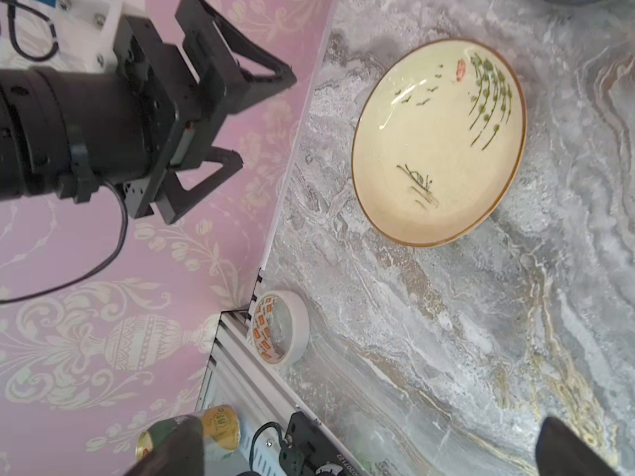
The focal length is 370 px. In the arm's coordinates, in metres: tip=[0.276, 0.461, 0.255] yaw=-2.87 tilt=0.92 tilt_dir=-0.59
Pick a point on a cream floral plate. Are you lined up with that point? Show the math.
Cream floral plate: at (439, 138)
Where the gripper would land if it went straight down: (577, 352)
Error right in the image ≈ -0.101 m
Error up in the image ≈ 0.180 m
Image right, in the arm's axes = (cos(yaw), sin(yaw)) = (cos(-2.87), sin(-2.87)) = (-0.963, -0.268)
Image up, in the arm's axes = (-sin(yaw), cos(yaw)) = (0.268, -0.963)
Move = error right × image right + error up × image up = -0.101 × (-0.963, -0.268) + 0.180 × (0.268, -0.963) = (0.146, -0.146) m
Target = tip + move = (0.276, 0.461) + (0.146, -0.146) = (0.422, 0.315) m
Distance to move = √(0.146² + (-0.146)²) = 0.206 m
Lined up (within 0.02 m)? 0.206 ≥ 0.02, so no
